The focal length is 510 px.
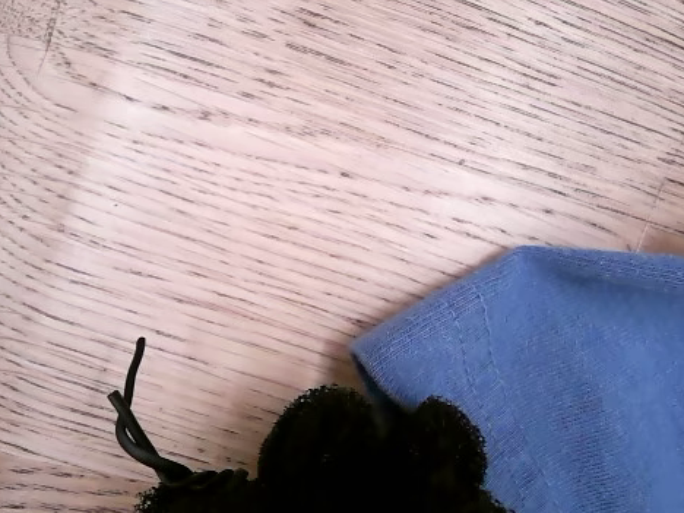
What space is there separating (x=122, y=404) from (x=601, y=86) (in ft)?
0.339

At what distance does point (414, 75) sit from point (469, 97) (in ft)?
0.036

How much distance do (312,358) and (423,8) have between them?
66 mm

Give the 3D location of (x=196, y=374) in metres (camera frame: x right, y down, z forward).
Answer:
(-0.025, 0.020, 0.091)

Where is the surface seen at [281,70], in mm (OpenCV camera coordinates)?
(-11, -33, 89)

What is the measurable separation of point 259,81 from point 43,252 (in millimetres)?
46

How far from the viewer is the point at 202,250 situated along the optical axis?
90 millimetres

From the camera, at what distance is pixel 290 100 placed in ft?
0.294

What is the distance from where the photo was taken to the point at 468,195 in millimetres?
93

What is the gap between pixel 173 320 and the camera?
90 millimetres

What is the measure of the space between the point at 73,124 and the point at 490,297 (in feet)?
0.249

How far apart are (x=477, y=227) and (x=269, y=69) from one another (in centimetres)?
4.7

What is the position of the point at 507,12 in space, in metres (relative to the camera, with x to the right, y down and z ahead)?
(0.031, -0.045, 0.092)

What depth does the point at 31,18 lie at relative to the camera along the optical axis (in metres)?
0.086

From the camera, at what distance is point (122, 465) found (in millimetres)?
90

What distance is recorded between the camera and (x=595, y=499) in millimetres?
90

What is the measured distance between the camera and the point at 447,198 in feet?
0.304

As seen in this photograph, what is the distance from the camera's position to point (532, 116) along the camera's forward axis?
0.093 m
